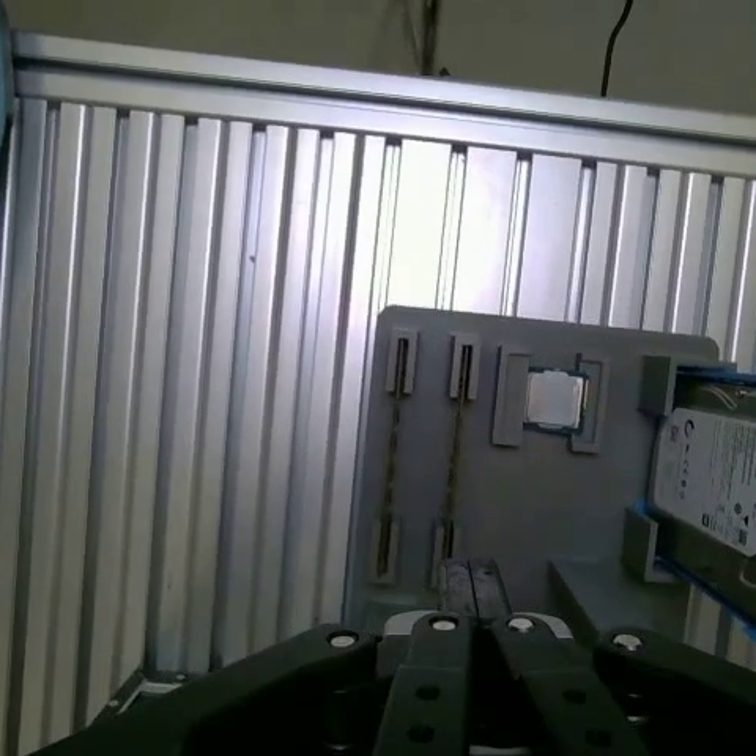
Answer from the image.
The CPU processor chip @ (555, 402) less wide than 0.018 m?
Nope

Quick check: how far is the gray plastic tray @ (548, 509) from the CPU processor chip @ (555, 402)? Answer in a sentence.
It's about 0.066 m.

